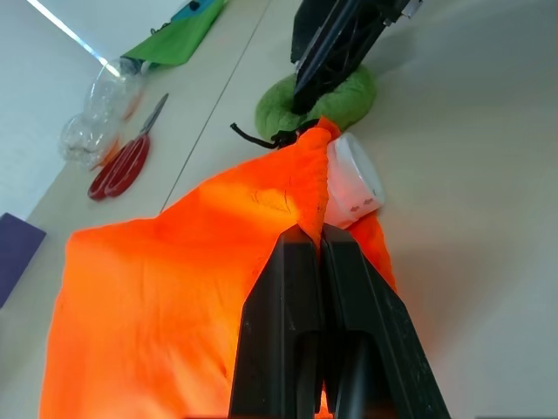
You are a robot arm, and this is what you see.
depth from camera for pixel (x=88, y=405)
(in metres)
I'd estimate 0.159 m.
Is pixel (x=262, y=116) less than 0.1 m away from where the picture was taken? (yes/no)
No.
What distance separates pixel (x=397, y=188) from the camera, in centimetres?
Depth: 15.1 cm.
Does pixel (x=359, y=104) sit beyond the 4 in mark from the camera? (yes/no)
Yes.
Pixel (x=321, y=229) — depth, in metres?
Roughly 0.088 m.
